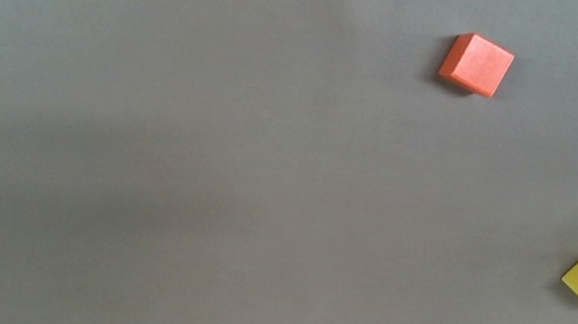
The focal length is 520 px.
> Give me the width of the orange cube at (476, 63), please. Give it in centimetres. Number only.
6.0
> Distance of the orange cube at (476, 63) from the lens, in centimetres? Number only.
52.2
